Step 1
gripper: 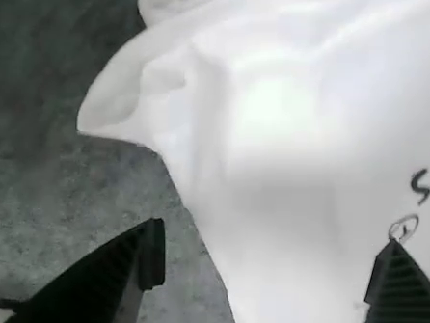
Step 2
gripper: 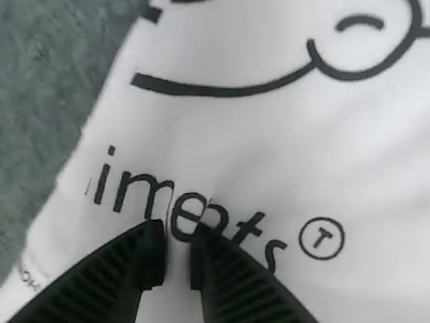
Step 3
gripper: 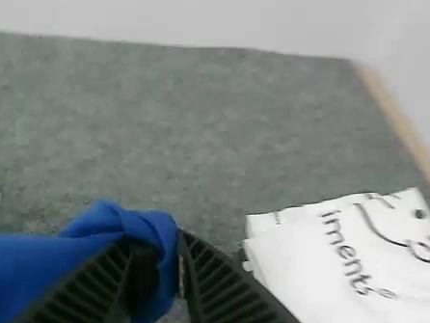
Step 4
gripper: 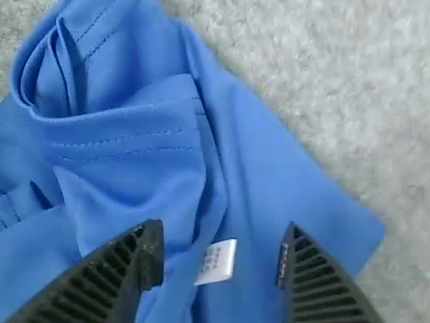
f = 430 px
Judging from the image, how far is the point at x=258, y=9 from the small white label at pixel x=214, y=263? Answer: 0.114 metres
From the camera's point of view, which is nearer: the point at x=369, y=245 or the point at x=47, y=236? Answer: the point at x=47, y=236
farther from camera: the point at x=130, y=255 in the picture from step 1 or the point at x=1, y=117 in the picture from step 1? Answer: the point at x=1, y=117 in the picture from step 1
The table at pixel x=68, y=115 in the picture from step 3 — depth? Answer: 0.420 metres
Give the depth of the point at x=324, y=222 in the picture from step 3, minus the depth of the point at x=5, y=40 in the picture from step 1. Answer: 0.234 metres
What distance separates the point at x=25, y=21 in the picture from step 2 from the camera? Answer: 0.202 metres
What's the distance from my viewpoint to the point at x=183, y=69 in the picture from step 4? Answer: 0.184 metres
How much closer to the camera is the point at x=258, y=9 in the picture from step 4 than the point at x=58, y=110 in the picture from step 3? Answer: 0.222 metres
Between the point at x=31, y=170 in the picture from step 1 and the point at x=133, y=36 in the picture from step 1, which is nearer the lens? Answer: the point at x=133, y=36 in the picture from step 1
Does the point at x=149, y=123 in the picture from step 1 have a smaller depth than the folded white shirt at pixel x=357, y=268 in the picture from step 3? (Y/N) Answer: Y
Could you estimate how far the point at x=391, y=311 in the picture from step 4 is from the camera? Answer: 0.200 metres
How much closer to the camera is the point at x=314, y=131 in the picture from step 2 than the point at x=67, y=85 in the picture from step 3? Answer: 0.306 metres
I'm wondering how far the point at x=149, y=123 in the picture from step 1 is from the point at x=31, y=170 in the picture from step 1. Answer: 0.050 metres
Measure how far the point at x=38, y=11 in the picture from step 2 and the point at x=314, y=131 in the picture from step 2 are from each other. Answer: 0.145 metres
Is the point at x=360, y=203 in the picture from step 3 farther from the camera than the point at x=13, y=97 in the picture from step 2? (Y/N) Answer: Y
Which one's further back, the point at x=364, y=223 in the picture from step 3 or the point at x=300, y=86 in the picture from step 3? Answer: the point at x=300, y=86 in the picture from step 3
